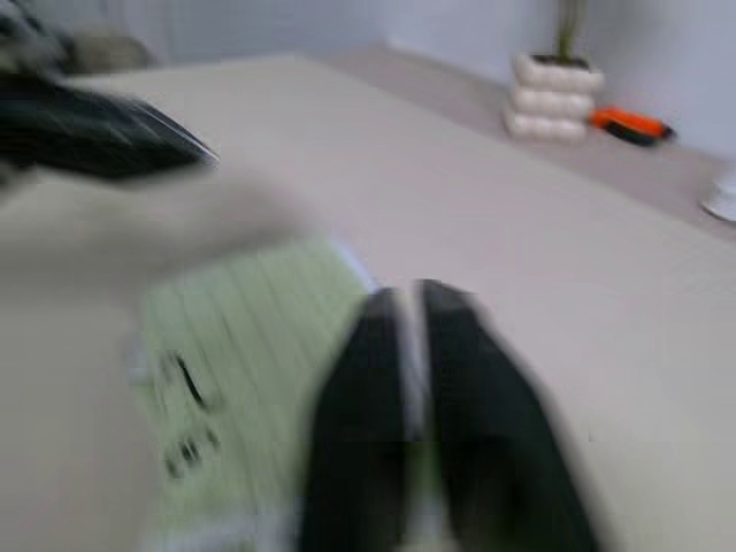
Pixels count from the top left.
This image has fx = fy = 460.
Operator: closer to camera: the point at (537, 403) or the point at (581, 121)? Tell me briefly.
Robot: The point at (537, 403), I think.
Operator: what is distance of the point at (506, 117) to the camera
Tell me briefly.
Robot: 50.1 centimeters or so.
Operator: I need to know which of the point at (518, 368) and the point at (504, 143) is farther from the camera. Tell me briefly.
Robot: That would be the point at (504, 143).
Operator: What's the range from the camera to the point at (643, 129)? Tell me briefly.
Robot: 49.7 centimeters.
Operator: What depth would a depth sensor at the camera report for the point at (350, 347)? Tell me briefly.
Robot: Roughly 7.4 centimeters from the viewpoint.
Operator: If I drew a straight line from the point at (643, 129) to the point at (518, 368), how long would it be? Tell me briefly.
Robot: My estimate is 54.2 centimeters.
Operator: From the point at (506, 117), how far is the point at (537, 403)? Tell me briefly.
Robot: That's roughly 49.4 centimeters.
